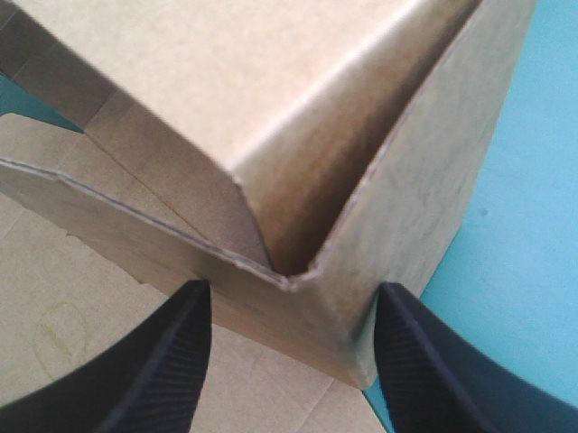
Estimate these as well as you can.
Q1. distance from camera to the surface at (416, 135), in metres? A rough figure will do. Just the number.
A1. 0.09

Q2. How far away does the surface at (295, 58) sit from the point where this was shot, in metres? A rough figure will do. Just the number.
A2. 0.07

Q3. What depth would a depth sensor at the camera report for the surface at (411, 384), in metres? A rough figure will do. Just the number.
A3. 0.09

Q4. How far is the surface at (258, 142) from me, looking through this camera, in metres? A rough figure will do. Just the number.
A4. 0.07

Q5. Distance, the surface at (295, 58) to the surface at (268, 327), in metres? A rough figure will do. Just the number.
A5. 0.10

